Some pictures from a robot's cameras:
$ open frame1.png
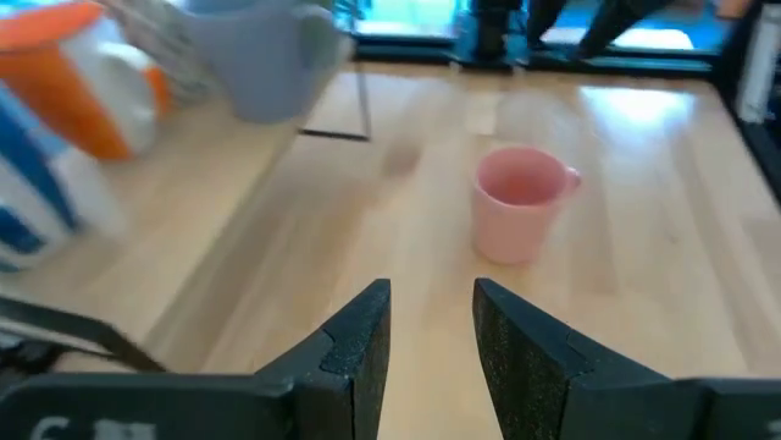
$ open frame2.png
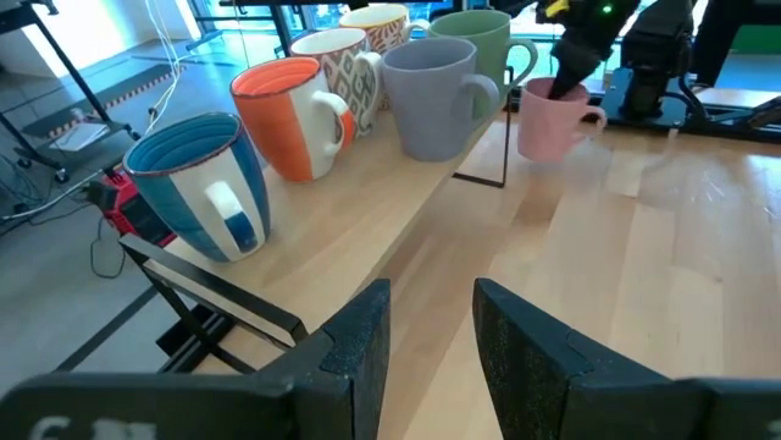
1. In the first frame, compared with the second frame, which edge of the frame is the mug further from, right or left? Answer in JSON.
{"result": "left"}
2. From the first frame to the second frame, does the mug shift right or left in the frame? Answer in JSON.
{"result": "left"}
